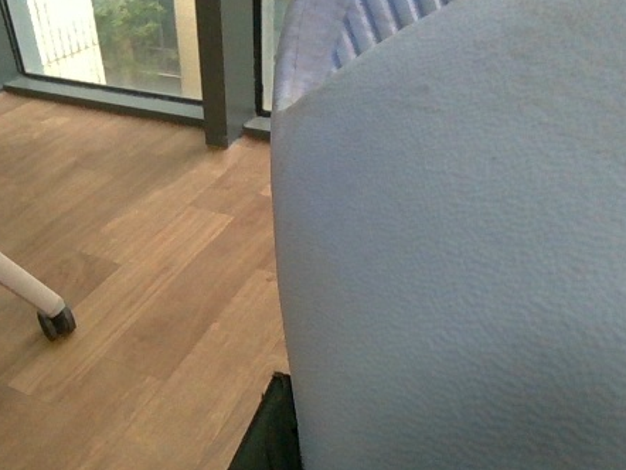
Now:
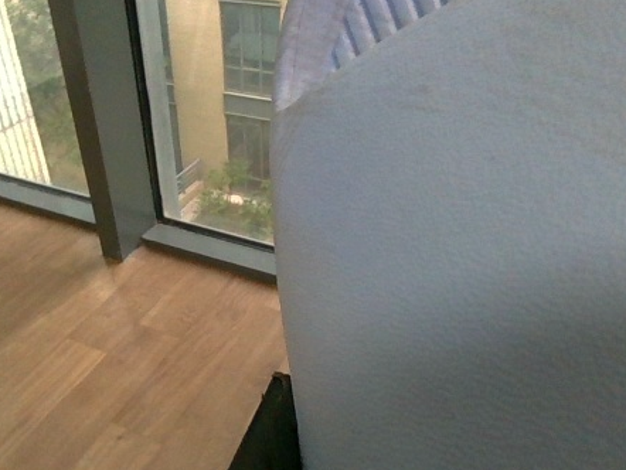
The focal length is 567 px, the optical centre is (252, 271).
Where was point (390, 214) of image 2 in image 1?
moved
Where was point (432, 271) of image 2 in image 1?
moved
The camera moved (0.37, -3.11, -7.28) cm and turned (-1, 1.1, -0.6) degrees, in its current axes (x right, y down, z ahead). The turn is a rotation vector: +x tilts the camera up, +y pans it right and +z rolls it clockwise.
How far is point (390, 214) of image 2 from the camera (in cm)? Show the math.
In image 1: it moved, so can't triangulate
Depth by eye ≈ 6.7 cm
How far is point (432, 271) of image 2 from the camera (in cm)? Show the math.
In image 1: it moved, so can't triangulate
Depth by eye ≈ 6.4 cm
